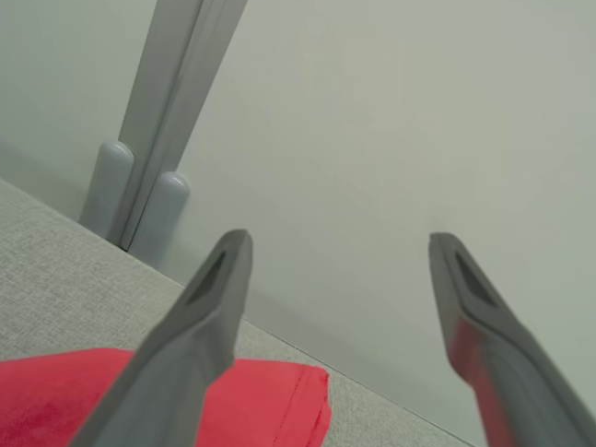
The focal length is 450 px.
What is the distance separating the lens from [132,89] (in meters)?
0.495

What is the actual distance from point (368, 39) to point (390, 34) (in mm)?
19

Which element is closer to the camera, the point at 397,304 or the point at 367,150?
the point at 367,150

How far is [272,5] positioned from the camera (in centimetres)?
41.2

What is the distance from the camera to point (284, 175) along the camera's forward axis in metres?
0.504

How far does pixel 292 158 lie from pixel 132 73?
19.1cm

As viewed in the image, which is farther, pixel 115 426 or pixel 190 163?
pixel 190 163

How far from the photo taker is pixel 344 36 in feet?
1.347

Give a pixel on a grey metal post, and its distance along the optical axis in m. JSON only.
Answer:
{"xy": [195, 42], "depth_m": 0.451}

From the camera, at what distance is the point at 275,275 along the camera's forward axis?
581mm

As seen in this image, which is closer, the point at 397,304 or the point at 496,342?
the point at 496,342

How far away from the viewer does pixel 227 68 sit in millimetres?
456

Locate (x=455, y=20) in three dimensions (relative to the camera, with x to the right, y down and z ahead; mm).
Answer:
(137, -176, 379)

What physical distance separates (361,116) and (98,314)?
0.307m

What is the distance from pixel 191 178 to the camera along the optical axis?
537 mm

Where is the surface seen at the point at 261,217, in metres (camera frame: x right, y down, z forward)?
(-0.042, -0.007, 0.540)

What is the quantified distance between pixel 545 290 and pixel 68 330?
47.5 centimetres

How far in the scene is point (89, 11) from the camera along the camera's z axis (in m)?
0.459
